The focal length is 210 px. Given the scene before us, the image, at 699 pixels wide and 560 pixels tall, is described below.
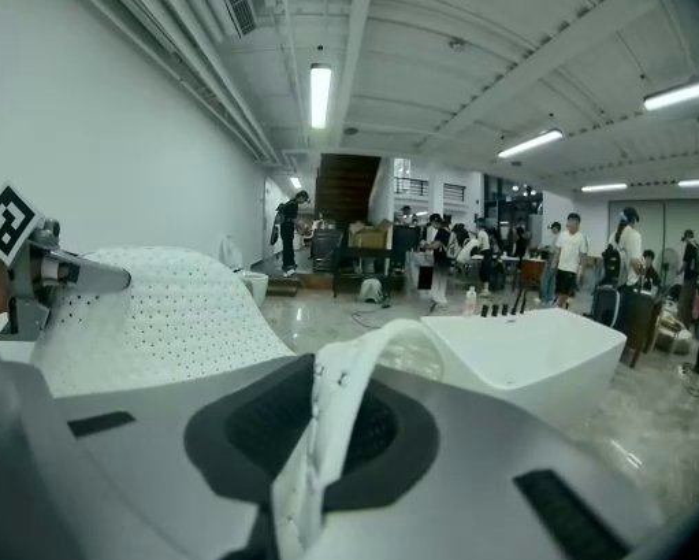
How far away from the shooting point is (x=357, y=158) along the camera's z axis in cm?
397.1

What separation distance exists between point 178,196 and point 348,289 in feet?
10.26

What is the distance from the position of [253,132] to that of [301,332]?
2.82 meters

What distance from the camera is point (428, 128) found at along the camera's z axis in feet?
9.16

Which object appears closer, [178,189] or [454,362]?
[454,362]

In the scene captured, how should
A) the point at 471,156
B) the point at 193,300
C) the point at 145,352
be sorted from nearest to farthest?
the point at 145,352, the point at 193,300, the point at 471,156

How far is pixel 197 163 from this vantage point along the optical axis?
5.766 feet

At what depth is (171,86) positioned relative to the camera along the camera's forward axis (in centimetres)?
99.3

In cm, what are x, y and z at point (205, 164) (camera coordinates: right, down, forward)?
(-175.3, -138.9, 191.7)

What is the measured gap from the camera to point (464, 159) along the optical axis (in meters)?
3.66

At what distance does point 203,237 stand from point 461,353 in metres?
2.80

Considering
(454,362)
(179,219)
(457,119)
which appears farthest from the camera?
(457,119)

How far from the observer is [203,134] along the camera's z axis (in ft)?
5.60

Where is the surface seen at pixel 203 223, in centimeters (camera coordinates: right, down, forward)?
(-181.0, -66.4, 210.6)

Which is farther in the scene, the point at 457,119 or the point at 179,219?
the point at 457,119

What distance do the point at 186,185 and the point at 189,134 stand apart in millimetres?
578

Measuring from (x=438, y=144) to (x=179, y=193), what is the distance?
3.96 metres

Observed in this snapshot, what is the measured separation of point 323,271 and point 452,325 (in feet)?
9.93

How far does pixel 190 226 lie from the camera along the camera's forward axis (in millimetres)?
1865

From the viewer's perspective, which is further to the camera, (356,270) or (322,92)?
(356,270)

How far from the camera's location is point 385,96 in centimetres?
204.4

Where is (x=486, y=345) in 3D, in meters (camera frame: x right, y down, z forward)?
(0.760, 0.376, 1.048)

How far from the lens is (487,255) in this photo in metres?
3.79
